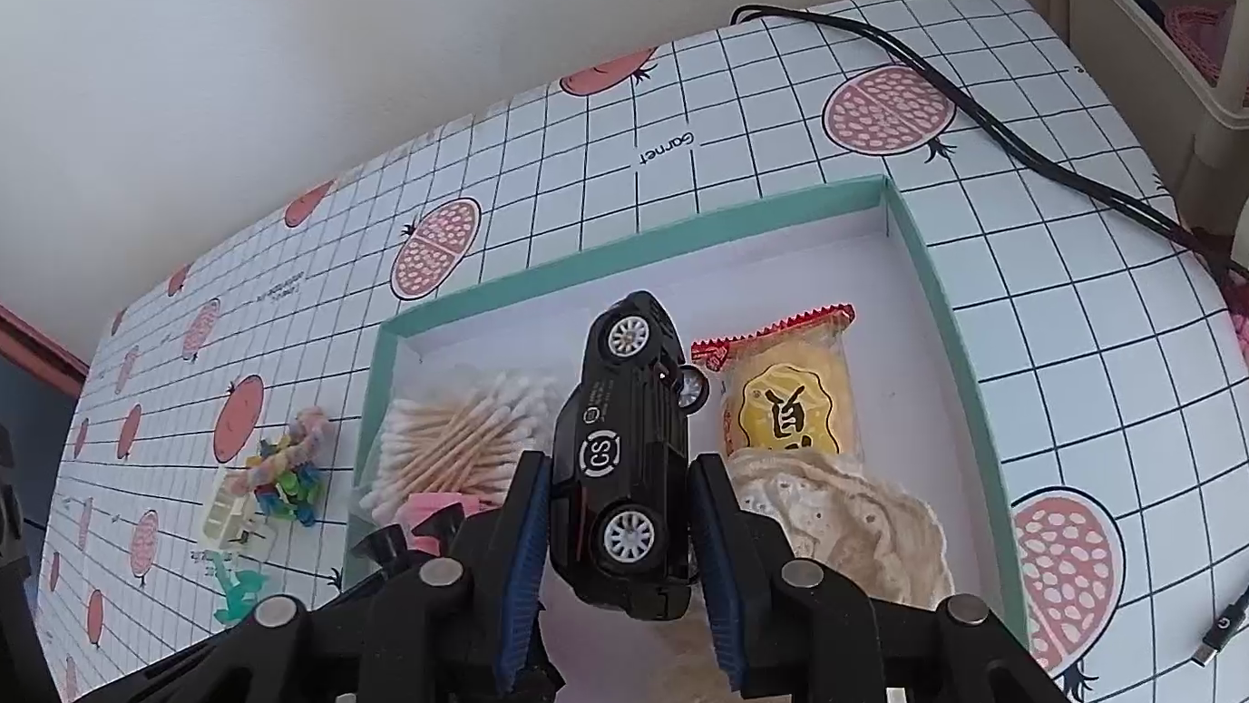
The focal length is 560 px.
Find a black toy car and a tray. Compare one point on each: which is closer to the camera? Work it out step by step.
Black toy car: pixel (628, 454), depth ≈ 10.6 cm
Tray: pixel (650, 245), depth ≈ 21.5 cm
Depths: 10.6 < 21.5
Closer to the camera: black toy car
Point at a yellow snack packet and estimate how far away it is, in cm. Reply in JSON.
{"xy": [791, 417], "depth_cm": 15.5}
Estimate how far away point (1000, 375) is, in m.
0.16
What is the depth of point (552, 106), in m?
0.34
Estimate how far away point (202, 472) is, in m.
0.33
